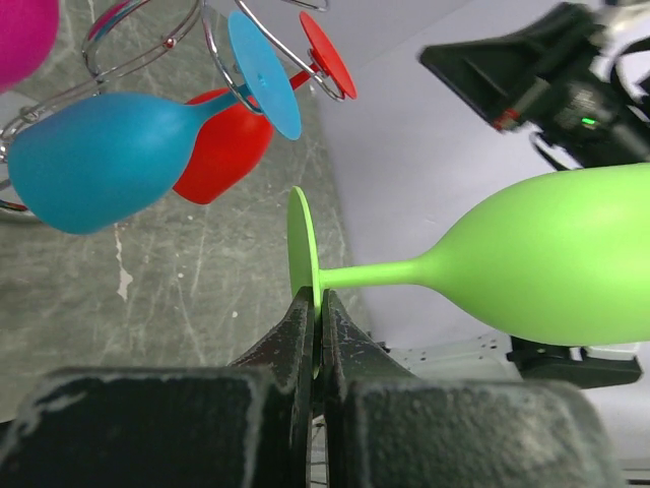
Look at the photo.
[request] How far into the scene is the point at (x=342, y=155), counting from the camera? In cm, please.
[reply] 107.0 cm
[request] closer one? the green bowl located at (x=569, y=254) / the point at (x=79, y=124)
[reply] the green bowl located at (x=569, y=254)
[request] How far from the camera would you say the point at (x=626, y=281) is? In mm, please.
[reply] 146 mm
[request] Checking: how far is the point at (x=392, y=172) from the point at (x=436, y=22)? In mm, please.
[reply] 371 mm
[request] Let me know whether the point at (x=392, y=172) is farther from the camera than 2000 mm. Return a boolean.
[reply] false
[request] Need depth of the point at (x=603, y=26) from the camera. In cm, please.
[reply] 27.9 cm
